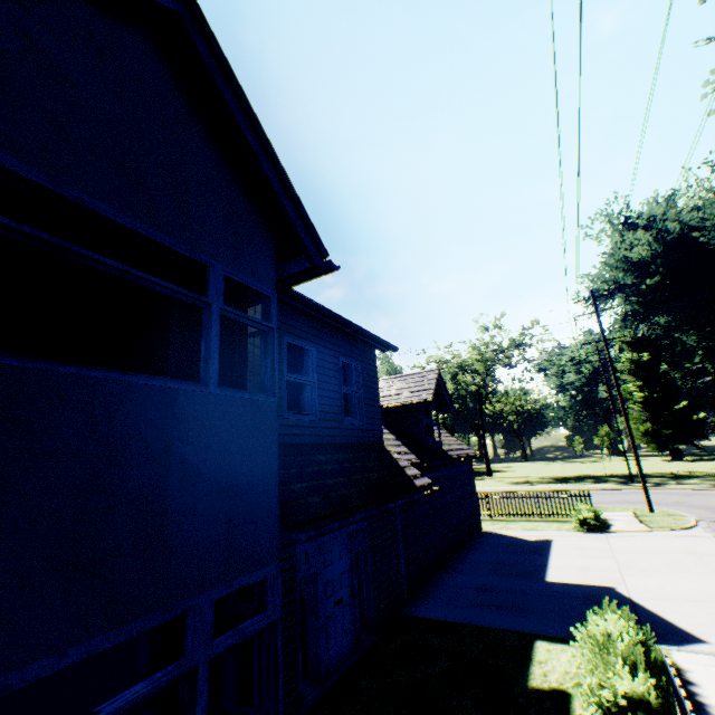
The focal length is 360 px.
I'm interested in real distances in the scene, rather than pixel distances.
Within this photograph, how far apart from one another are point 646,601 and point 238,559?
9.78m

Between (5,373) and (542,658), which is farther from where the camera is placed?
(542,658)

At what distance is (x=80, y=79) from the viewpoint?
332 centimetres

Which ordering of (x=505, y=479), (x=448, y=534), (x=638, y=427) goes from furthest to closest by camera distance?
(x=638, y=427) > (x=505, y=479) > (x=448, y=534)

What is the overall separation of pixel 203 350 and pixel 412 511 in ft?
29.2

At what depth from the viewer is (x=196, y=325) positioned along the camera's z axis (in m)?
4.39

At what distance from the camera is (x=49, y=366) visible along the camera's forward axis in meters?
2.67

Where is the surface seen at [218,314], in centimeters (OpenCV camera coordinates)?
(-162, -50, 417)

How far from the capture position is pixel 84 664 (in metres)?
7.42

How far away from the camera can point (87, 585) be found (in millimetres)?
2617

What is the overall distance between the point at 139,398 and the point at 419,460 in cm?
932

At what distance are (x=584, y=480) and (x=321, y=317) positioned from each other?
37.3 meters

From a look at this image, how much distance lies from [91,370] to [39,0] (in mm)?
3304

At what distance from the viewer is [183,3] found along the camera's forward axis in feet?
13.0

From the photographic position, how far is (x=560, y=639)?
698 cm

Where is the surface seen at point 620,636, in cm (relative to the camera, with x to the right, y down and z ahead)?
(432, 458, 588)

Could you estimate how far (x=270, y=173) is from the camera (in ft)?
15.6

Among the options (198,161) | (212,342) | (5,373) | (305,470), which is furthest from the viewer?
(305,470)

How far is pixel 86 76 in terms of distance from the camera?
11.1 ft

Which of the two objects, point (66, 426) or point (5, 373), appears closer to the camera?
point (5, 373)

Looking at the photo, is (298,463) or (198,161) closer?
(198,161)

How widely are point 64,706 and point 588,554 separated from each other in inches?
555

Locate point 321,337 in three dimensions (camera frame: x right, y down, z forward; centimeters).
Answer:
(-83, -44, 813)
